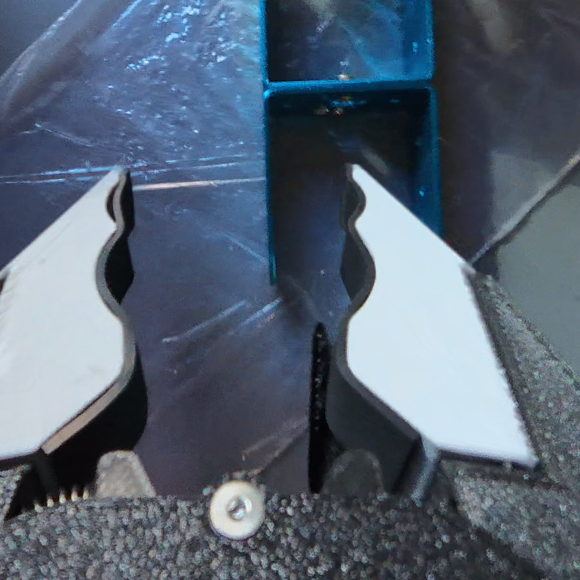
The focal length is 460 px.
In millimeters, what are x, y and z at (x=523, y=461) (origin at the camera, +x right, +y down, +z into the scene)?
(29, 21, 68)

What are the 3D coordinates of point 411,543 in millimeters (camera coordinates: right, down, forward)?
(12, 25, 56)

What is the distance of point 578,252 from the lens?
0.180m

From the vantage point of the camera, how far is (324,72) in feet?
0.543

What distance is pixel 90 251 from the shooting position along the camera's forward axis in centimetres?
9.2

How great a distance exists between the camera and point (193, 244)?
171 mm

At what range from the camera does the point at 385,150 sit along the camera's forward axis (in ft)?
0.559

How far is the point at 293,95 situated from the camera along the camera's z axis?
0.474 ft

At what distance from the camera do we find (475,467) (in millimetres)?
68

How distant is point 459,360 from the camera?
79mm

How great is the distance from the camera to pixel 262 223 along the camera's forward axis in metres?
0.171

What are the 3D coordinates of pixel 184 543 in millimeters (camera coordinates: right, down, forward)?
(-12, 26, 53)
